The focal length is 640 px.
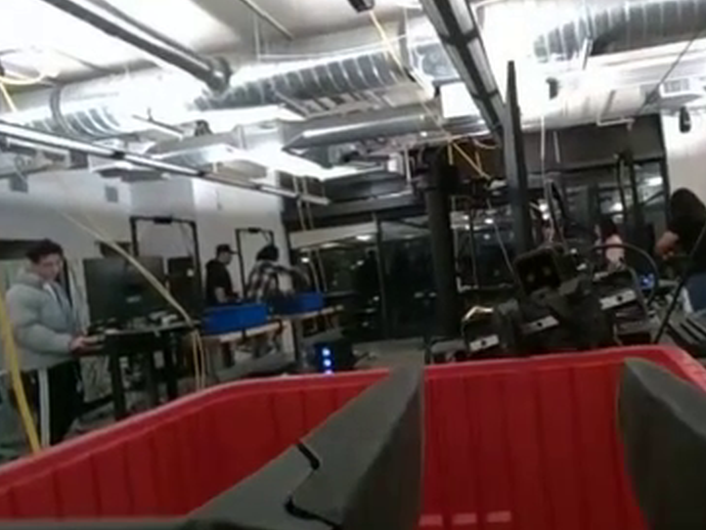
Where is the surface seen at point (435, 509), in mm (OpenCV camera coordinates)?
(77, 228, 584)

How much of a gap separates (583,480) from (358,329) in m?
5.131

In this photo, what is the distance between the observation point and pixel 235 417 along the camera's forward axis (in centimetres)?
64.2

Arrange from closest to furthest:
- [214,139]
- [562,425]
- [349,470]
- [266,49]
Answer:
[349,470] < [562,425] < [266,49] < [214,139]

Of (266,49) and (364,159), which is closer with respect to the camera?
(266,49)

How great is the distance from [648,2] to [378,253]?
3001 millimetres

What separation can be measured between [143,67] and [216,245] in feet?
5.466

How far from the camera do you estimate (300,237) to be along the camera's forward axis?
589.8 centimetres

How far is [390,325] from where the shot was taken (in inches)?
220.55

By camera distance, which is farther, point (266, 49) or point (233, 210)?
point (233, 210)

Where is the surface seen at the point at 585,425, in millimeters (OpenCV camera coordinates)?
(209, 145, 544)

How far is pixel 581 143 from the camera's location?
541.0cm

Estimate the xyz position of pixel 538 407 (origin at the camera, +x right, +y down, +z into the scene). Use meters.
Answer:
(0.170, 0.131, 0.558)

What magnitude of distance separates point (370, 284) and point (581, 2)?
2.963 m

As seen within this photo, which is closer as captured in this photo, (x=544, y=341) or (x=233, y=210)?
(x=544, y=341)

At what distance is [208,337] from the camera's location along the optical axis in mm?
4478

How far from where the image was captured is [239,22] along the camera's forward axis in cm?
417.7

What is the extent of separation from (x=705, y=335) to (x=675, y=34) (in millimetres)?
3303

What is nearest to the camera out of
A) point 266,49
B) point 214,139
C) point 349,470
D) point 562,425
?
point 349,470

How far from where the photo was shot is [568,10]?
362.8 centimetres

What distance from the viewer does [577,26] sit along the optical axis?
366.9 cm

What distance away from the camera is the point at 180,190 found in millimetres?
5918

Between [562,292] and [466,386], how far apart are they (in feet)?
0.434
